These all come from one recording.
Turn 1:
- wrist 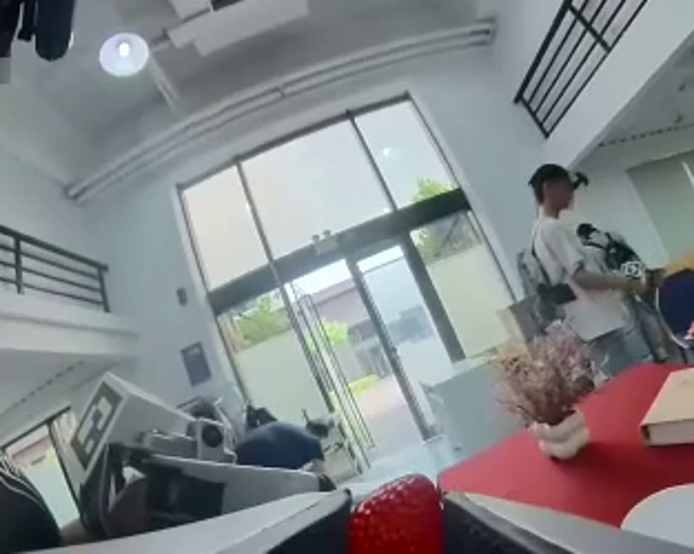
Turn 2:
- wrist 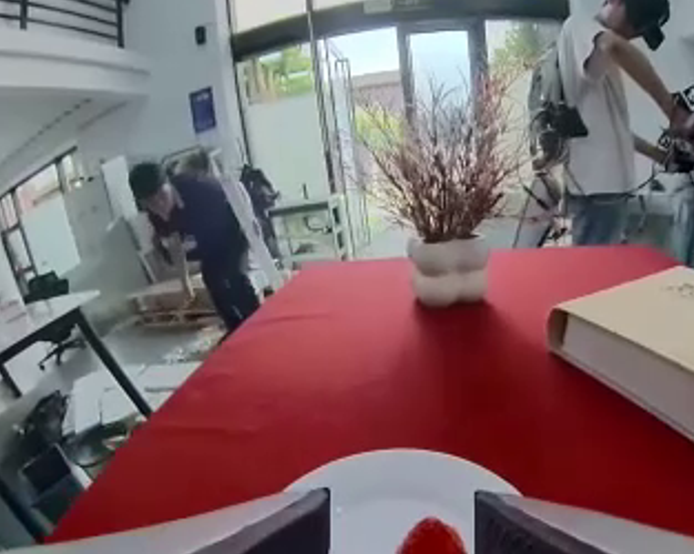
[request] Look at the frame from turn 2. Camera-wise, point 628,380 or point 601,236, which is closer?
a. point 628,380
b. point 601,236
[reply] a
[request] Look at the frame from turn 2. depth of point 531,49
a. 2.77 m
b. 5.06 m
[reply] a
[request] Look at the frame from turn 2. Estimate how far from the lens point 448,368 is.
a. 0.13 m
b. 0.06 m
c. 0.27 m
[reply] c
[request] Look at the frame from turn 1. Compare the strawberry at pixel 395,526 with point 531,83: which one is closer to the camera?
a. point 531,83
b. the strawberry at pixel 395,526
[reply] b
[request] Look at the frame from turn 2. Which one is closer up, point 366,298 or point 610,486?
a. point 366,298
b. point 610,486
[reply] b
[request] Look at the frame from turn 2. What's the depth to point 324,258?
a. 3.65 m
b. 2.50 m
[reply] a
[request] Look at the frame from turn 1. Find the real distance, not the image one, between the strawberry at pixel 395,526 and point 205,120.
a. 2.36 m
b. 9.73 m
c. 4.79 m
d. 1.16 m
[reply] c
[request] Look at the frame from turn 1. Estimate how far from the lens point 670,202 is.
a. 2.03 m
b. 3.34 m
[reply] b
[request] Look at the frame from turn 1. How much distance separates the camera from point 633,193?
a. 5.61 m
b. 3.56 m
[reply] b
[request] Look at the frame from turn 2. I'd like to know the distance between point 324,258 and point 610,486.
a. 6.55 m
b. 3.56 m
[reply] b
